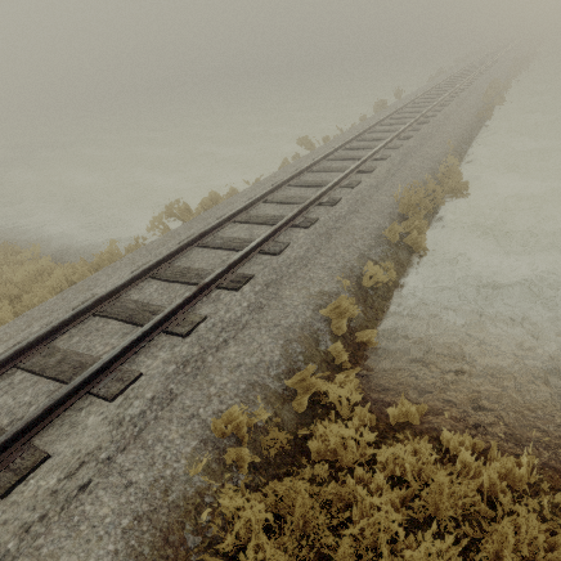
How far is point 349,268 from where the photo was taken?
7.68m

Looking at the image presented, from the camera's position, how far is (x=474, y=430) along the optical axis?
4.67 metres

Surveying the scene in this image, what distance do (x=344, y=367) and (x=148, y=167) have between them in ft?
64.1

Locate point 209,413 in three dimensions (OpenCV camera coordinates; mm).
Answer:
(-843, 1586, 4729)

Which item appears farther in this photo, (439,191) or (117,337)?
(439,191)

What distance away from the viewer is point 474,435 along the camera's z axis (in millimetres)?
4607

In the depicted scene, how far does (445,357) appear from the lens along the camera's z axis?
19.6 ft

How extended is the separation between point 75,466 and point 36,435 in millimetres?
780

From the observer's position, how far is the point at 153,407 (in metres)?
4.86

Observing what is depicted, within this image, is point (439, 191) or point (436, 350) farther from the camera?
point (439, 191)

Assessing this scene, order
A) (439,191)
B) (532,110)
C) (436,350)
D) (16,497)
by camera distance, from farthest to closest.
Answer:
(532,110) → (439,191) → (436,350) → (16,497)

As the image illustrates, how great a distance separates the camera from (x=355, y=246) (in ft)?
27.6

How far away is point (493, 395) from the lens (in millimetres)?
5149

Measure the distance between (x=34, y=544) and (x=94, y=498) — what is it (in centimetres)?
59

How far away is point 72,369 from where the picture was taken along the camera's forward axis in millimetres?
5498

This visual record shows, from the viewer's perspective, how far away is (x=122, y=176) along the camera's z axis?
21.0m

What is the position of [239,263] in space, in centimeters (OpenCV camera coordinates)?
(-75, -29, 777)

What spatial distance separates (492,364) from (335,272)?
3.03 m

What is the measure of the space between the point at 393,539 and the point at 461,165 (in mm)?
13530

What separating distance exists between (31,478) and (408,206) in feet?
28.9

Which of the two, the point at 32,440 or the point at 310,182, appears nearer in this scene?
the point at 32,440

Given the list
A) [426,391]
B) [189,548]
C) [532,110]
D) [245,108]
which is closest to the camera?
[189,548]
